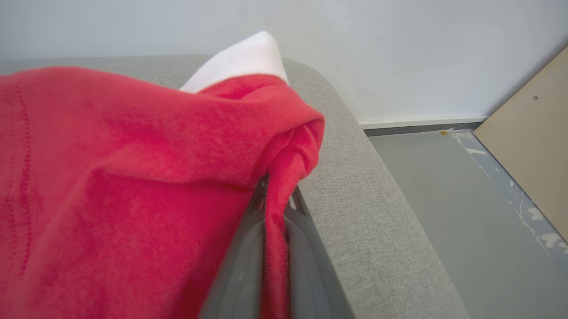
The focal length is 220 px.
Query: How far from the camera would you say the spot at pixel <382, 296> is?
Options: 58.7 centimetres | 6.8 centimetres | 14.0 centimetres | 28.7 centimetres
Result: 14.0 centimetres
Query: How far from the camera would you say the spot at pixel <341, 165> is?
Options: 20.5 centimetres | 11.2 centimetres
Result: 20.5 centimetres
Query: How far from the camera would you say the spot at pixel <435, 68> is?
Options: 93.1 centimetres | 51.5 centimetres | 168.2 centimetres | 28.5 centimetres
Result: 51.5 centimetres
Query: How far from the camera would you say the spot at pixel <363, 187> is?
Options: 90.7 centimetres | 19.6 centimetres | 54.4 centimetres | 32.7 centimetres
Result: 19.6 centimetres
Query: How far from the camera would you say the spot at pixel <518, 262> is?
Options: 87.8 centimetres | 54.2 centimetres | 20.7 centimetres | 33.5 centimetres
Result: 54.2 centimetres
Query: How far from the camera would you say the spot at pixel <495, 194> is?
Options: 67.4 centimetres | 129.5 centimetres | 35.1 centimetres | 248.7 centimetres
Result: 67.4 centimetres
